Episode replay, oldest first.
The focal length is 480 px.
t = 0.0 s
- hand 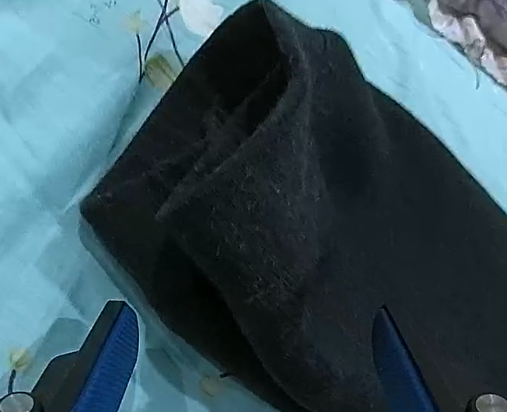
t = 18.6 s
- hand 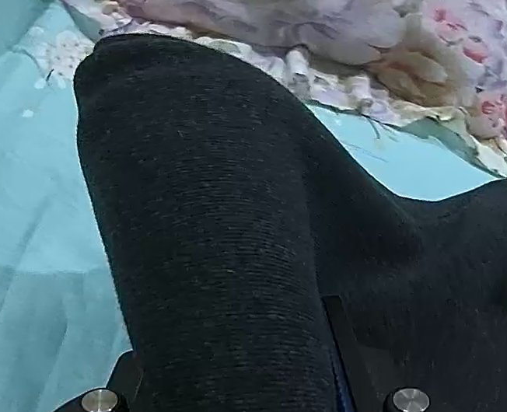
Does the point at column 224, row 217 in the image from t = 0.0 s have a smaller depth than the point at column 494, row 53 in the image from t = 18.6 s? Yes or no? yes
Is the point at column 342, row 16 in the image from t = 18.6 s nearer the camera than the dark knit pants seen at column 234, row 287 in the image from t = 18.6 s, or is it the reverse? the dark knit pants seen at column 234, row 287 in the image from t = 18.6 s
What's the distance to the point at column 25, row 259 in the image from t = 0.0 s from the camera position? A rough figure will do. about 134 mm
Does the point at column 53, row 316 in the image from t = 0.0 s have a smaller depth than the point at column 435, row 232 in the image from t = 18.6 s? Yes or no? yes
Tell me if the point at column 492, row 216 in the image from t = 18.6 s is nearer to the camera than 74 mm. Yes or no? no
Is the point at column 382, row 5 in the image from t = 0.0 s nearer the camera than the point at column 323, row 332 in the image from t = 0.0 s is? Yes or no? no
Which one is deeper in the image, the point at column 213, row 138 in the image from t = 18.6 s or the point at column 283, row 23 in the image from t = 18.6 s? the point at column 283, row 23 in the image from t = 18.6 s
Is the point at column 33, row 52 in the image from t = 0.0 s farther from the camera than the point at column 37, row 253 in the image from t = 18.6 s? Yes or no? no
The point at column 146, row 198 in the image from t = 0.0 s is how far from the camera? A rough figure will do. about 149 mm
